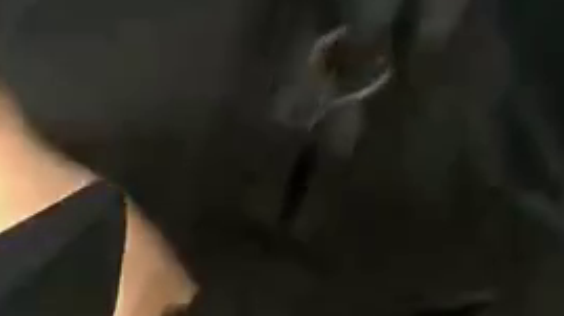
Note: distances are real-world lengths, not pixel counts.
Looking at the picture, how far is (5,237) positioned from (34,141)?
22.4 centimetres

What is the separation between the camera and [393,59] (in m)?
0.127

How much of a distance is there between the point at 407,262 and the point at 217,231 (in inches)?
2.05

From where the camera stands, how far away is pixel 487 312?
0.216 metres

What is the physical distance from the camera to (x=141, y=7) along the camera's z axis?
0.630 ft

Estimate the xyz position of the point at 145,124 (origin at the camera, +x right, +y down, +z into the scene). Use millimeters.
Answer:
(-40, -10, 195)

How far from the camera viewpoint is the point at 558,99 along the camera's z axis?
0.186m

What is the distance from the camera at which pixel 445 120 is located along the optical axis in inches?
6.35

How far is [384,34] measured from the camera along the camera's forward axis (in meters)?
0.125

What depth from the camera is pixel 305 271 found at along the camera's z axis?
181mm

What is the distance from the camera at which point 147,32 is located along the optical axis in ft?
0.628

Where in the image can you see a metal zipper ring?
(328, 72)

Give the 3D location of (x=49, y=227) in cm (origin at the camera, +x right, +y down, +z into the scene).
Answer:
(-2.9, 0.9, 8.5)
